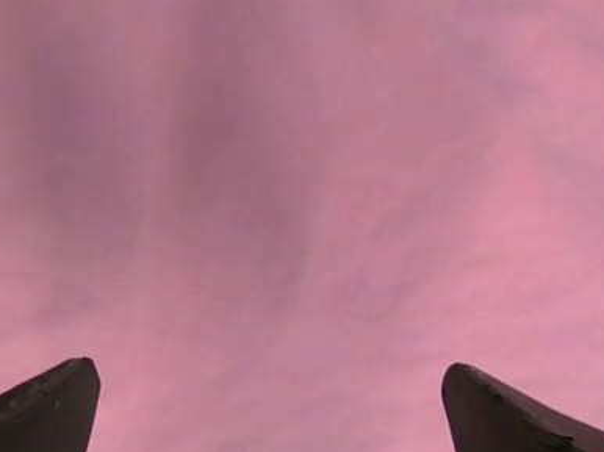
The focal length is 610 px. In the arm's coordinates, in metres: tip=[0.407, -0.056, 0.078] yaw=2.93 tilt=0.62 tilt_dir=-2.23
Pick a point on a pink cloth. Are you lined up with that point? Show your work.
Pink cloth: at (280, 171)
Where the gripper would land if it went straight down: (215, 301)
Offset right in the picture ≈ 0.022 m
Offset up in the picture ≈ 0.044 m
Picture right, in the arm's axes = (cos(yaw), sin(yaw)) = (cos(2.93), sin(2.93)) = (-0.978, 0.210)
Picture up, in the arm's axes = (-sin(yaw), cos(yaw)) = (-0.210, -0.978)
Move = offset right × picture right + offset up × picture up = 0.022 × (-0.978, 0.210) + 0.044 × (-0.210, -0.978) = (-0.031, -0.038) m
Target = tip + move = (0.407, -0.056) + (-0.031, -0.038) = (0.376, -0.094) m
Length of the move = √((-0.031)² + (-0.038)²) = 0.049 m
Lined up (within 0.02 m)? 0.049 ≥ 0.02, so no
